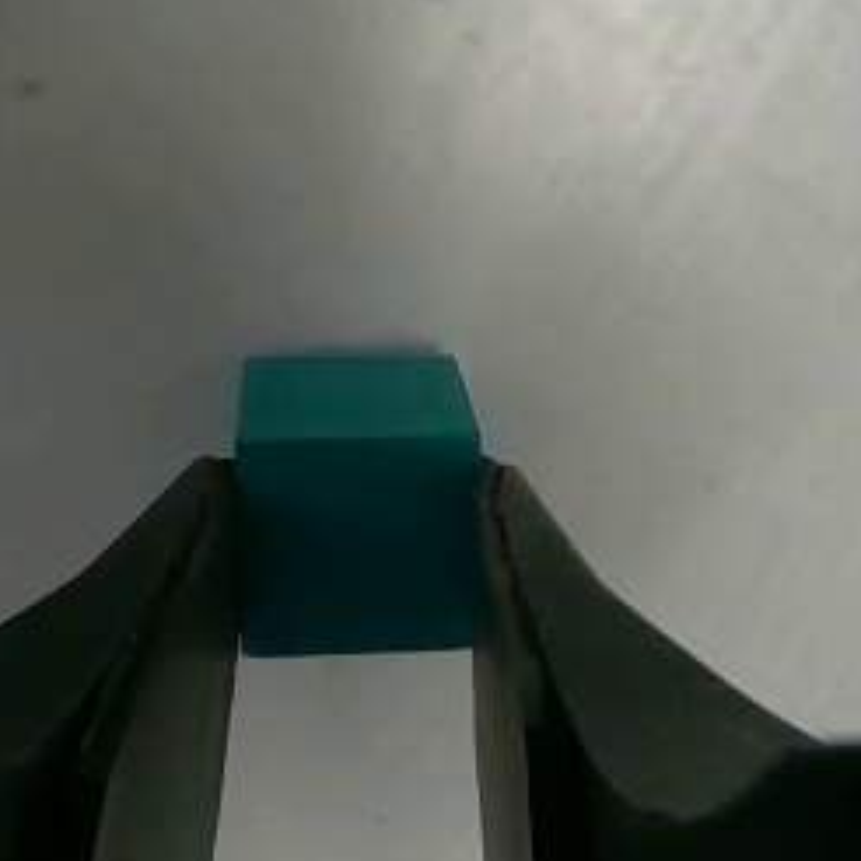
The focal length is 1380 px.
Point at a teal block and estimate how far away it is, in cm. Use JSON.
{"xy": [358, 446], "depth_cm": 13.8}
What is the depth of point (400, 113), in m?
0.155
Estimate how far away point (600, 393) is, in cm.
16.9
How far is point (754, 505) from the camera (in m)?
0.176
